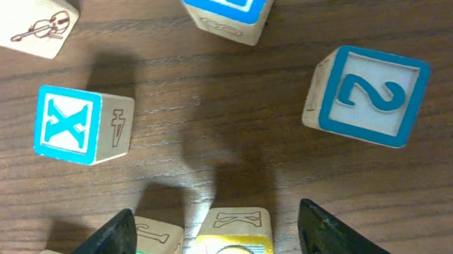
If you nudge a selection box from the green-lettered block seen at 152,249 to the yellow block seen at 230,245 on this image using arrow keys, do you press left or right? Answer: right
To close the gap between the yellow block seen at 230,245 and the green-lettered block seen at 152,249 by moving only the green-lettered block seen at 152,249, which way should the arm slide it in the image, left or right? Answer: right
